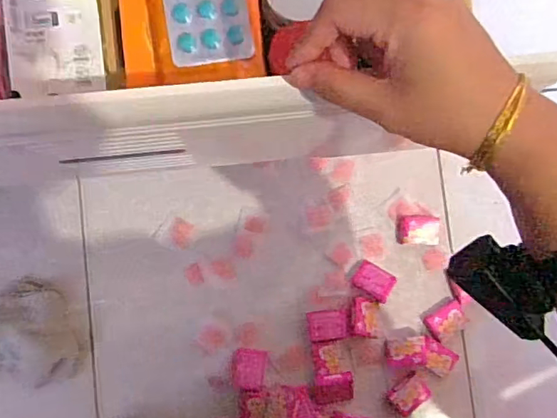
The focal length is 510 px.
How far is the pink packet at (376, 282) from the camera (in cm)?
68.6
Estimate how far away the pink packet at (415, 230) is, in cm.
69.9
